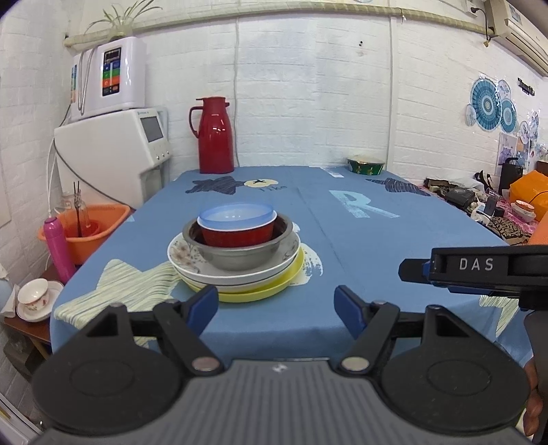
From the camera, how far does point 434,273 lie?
128 millimetres

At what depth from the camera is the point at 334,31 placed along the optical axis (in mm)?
818

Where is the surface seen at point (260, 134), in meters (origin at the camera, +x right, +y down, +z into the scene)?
(-0.090, -0.376, 0.983)

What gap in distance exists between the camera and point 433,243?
42.4 cm

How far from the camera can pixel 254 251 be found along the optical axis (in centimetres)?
28.3

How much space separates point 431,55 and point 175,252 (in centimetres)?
133.1

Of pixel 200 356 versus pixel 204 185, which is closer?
pixel 200 356

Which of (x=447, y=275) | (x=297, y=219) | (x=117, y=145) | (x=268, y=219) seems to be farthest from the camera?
(x=117, y=145)

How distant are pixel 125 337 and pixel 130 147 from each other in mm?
854

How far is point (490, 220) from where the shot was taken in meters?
0.743

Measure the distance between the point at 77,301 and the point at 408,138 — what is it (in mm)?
1274

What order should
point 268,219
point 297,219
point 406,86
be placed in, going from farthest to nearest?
point 406,86, point 297,219, point 268,219

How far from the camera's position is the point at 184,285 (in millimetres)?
311

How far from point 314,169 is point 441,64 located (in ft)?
2.873

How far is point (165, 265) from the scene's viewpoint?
1.149ft

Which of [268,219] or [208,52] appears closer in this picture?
[268,219]

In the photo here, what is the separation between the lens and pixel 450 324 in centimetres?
7.4

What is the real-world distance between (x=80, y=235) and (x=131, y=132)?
1.265 feet

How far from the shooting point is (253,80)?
2.907 ft

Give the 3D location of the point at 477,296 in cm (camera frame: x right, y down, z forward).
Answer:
(28.0, 9.9, 27.9)

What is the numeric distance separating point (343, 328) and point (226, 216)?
7.88 inches

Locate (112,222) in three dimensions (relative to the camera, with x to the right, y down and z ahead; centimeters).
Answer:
(-62.6, -1.8, 78.5)

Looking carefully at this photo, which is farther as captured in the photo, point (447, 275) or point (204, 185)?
point (204, 185)
